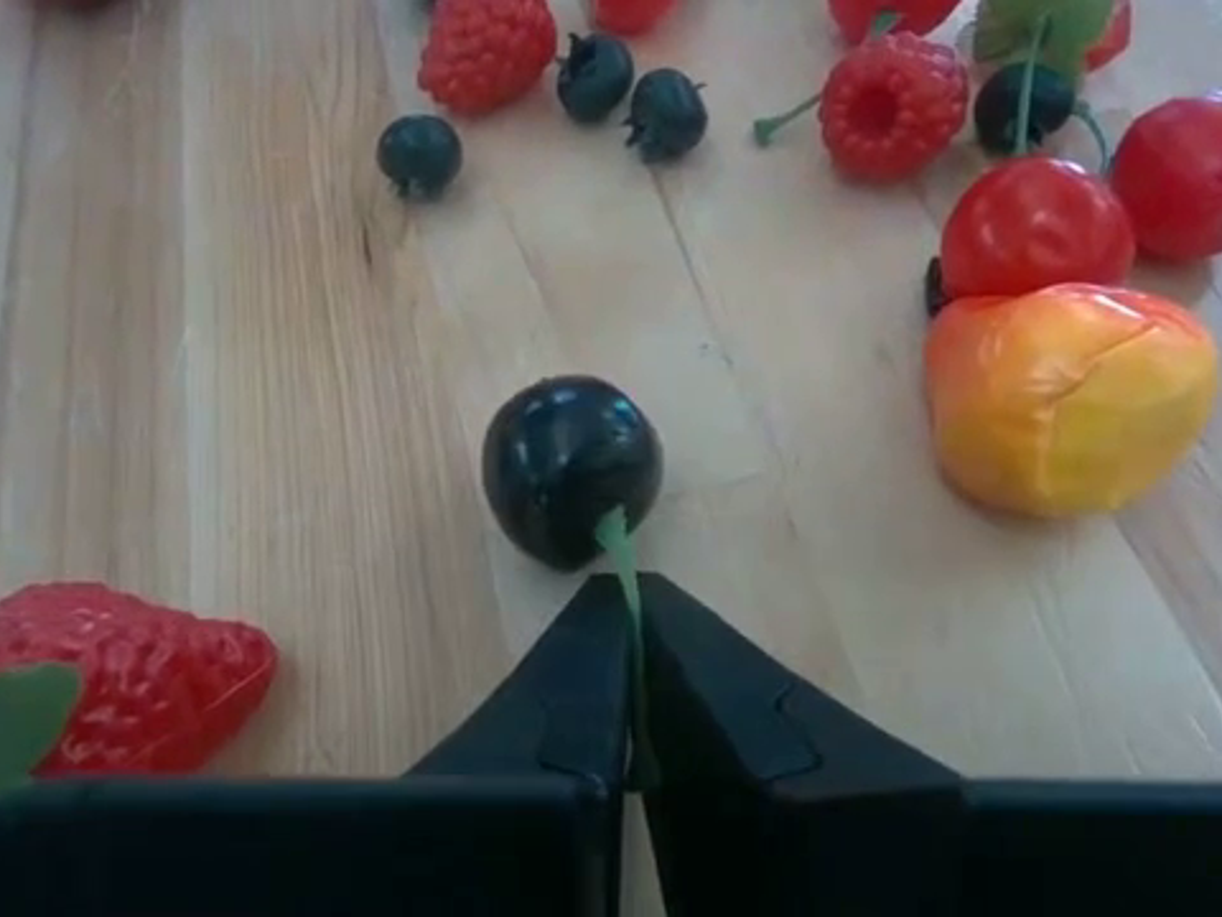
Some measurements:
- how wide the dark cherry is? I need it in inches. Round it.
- approximately 1 in
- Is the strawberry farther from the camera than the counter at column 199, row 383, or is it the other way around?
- the counter
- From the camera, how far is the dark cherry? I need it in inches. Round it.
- approximately 4 in
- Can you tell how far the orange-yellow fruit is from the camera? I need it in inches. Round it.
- approximately 4 in
